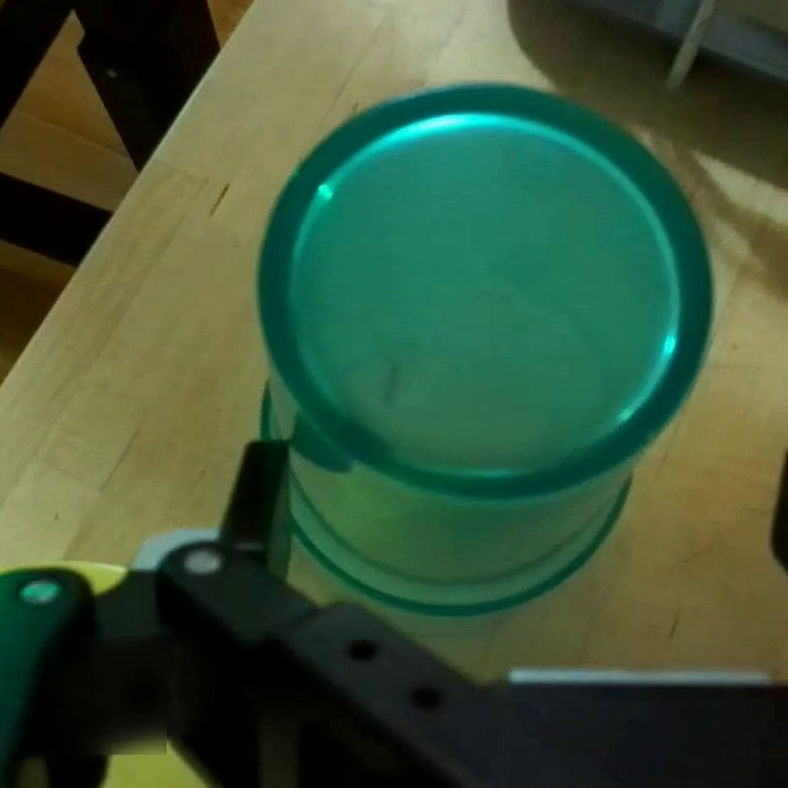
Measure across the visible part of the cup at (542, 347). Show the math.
True size ≈ 7.5 cm
Edge pixels: (269, 356), (706, 342)
Size in pixels = √((706 - 269)² + (356 - 342)²) = 437 px
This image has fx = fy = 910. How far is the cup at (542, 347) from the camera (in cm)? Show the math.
Distance = focal length × true size / size in pixels = 910 × 7.5 / 437 = 15.6 cm
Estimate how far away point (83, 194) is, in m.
1.266
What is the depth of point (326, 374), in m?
0.155
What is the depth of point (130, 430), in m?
0.265
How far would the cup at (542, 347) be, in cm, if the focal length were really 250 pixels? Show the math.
Distance = focal length × true size / size in pixels = 250 × 7.5 / 437 = 4.3 cm
